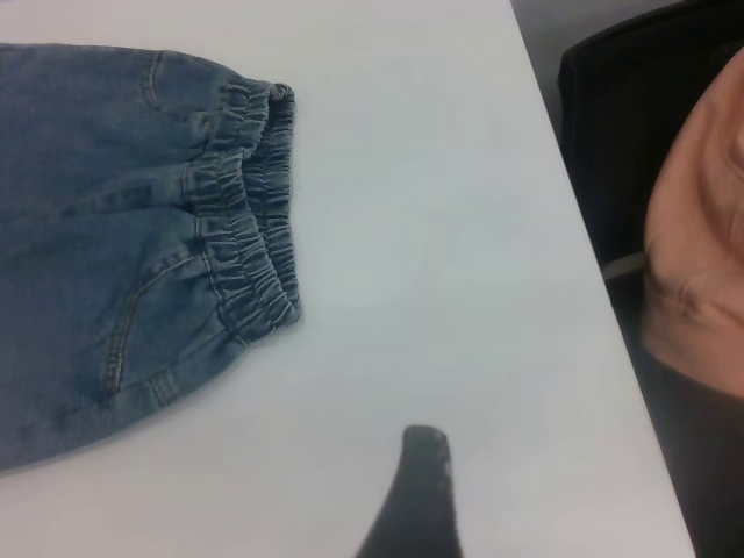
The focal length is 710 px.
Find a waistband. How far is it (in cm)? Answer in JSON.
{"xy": [250, 222], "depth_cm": 53.0}
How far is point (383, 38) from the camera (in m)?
0.624
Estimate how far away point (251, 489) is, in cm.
43.1
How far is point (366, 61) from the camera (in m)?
0.611
